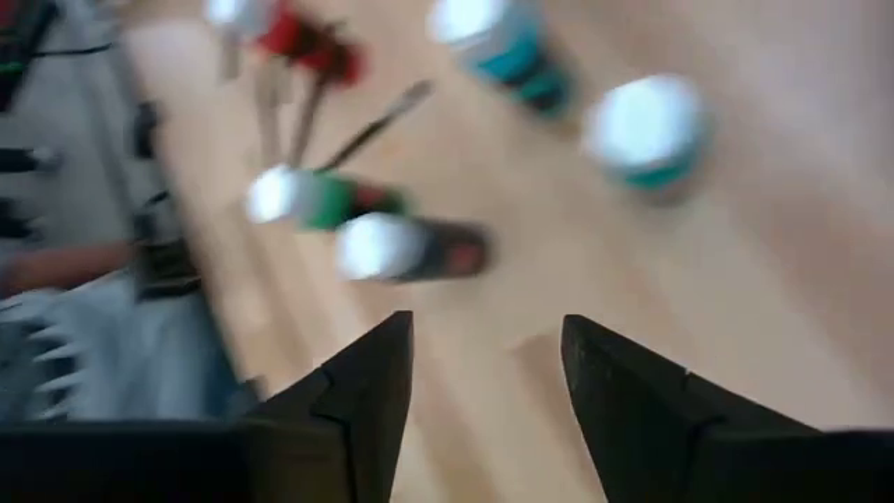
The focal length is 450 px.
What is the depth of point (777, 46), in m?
0.203
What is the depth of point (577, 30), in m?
0.247
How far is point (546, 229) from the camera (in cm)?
25.5
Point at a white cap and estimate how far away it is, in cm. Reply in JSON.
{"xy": [380, 238], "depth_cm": 18.6}
